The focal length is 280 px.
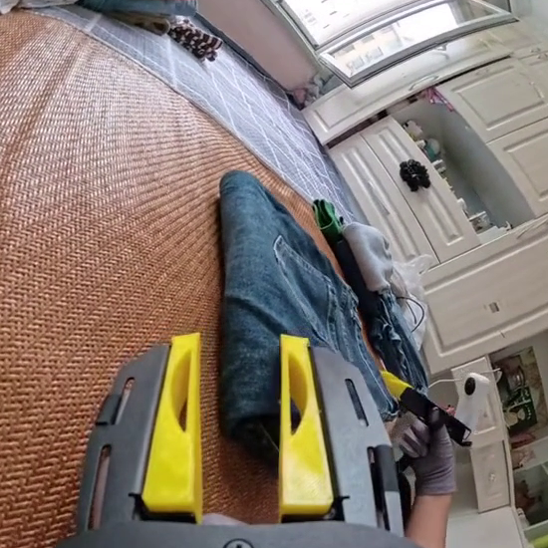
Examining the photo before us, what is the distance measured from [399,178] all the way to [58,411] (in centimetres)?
254.6

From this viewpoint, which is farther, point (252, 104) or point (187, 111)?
point (252, 104)

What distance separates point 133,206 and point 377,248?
1092 millimetres

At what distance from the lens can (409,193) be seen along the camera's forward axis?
2.141 metres

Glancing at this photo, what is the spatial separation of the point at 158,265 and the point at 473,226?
242.5cm

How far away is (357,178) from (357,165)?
135 mm

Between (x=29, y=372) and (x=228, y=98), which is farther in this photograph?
(x=228, y=98)

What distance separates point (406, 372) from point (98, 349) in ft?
3.967

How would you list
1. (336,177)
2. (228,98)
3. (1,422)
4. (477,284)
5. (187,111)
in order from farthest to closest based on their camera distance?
(336,177), (477,284), (228,98), (187,111), (1,422)

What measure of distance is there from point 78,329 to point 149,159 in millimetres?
276

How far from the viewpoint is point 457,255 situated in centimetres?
185.6

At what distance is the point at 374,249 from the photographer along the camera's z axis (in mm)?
1162

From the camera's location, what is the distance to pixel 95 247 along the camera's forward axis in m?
0.215

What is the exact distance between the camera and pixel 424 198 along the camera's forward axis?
2.069 metres

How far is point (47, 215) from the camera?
0.610 ft

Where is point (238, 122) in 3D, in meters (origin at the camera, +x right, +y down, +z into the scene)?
(-0.110, -0.542, 0.937)

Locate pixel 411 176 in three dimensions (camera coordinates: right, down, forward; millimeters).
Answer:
(1090, -804, 2087)

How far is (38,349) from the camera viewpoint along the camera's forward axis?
0.440ft

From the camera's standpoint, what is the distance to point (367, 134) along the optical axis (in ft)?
7.988

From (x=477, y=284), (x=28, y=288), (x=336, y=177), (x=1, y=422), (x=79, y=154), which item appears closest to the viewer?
(x=1, y=422)

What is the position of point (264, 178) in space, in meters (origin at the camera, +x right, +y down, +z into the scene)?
(-0.023, -0.278, 0.812)

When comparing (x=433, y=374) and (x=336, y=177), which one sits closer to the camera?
(x=433, y=374)

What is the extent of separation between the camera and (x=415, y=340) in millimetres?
1600
